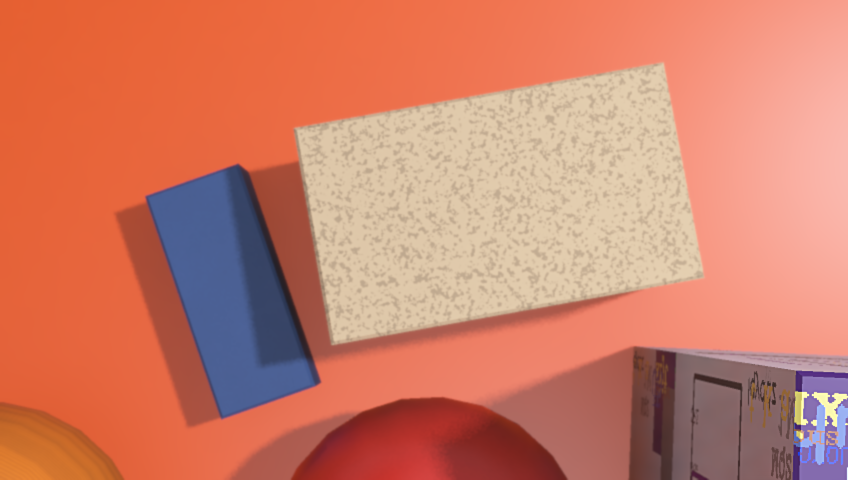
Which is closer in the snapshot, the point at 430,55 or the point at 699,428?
the point at 699,428

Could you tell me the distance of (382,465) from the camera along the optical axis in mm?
302

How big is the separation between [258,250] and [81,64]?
76 mm

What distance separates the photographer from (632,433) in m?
0.360

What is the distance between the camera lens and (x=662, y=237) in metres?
0.307

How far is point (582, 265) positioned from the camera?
307 millimetres

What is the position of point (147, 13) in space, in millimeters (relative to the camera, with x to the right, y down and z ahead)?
(-75, -62, 370)

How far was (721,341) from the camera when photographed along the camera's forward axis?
36.6 cm

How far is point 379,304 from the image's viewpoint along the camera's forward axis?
30.7 cm

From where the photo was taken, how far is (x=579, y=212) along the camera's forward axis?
0.308 m

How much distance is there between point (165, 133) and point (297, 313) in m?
0.061

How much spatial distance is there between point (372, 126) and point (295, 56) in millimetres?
70

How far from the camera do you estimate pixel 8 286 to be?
0.366 metres

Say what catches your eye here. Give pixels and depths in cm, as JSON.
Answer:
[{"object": "box", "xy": [233, 290], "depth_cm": 34.4}]

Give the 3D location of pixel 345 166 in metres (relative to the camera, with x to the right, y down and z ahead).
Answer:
(-0.018, -0.017, 0.308)

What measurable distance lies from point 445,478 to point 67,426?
0.316 feet

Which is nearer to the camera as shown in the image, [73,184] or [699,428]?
[699,428]

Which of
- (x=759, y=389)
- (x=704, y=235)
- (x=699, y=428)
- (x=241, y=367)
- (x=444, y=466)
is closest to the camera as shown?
(x=759, y=389)
